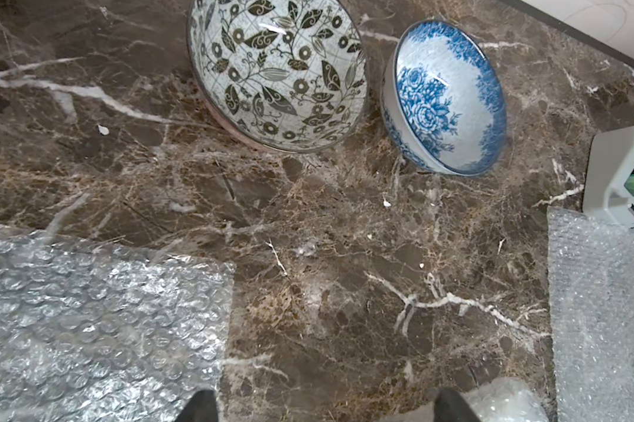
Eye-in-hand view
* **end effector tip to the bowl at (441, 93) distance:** 306 millimetres
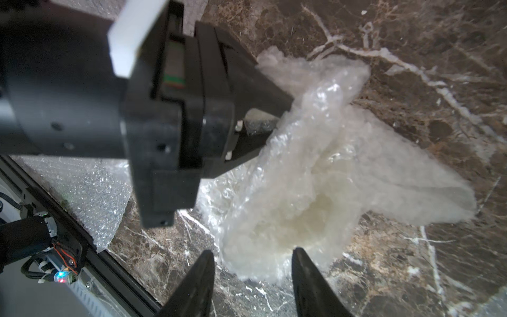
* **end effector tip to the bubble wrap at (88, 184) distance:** 345 millimetres
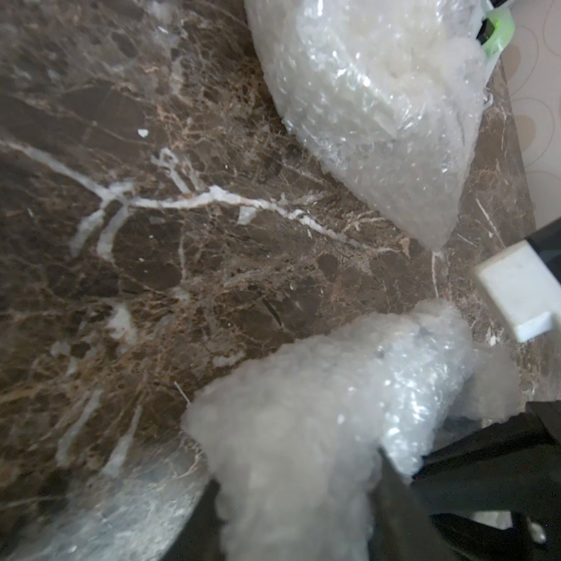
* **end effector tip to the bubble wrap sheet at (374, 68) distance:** 141 millimetres
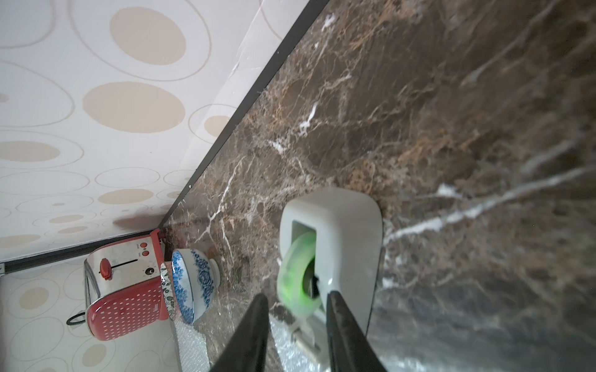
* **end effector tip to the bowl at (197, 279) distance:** 285 millimetres
